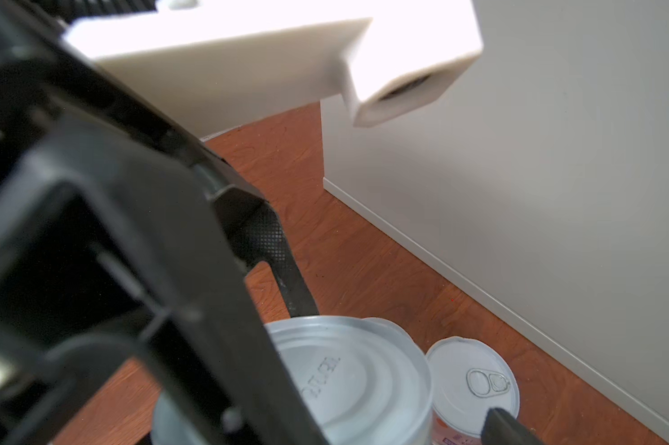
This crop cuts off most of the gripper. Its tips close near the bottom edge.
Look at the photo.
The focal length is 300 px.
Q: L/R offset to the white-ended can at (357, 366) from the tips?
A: 0.7 centimeters right.
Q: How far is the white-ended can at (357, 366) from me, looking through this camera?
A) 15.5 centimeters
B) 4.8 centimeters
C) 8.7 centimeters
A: C
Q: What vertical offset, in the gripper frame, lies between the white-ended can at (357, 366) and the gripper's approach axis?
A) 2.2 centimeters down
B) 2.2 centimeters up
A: B
